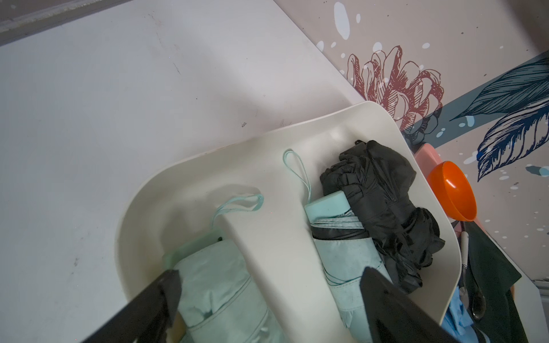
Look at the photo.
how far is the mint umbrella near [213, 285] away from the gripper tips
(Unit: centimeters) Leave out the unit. 7.2
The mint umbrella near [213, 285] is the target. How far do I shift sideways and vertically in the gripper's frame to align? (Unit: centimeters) left: 4.3 and down: 5.0
